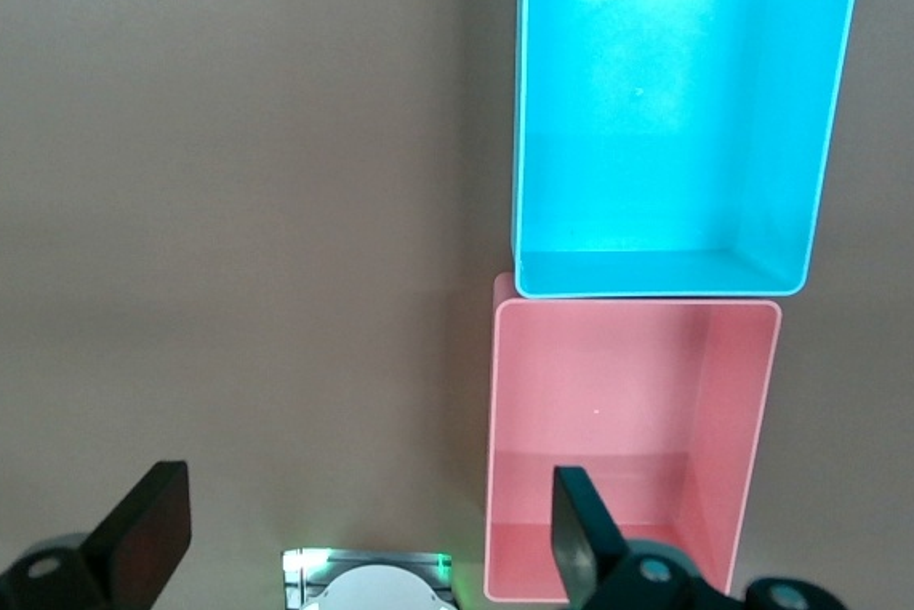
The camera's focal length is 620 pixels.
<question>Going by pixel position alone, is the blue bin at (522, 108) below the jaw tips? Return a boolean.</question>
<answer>False.</answer>
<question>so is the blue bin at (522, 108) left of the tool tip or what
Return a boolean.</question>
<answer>false</answer>
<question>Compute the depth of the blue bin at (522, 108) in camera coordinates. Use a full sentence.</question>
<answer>From the viewpoint of this photo, the blue bin at (522, 108) is 47 cm away.</answer>
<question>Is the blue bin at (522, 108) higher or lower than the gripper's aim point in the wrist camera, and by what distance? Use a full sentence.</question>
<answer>To line the gripper up with the blue bin at (522, 108) in its own frame, it must move 13 cm up.</answer>
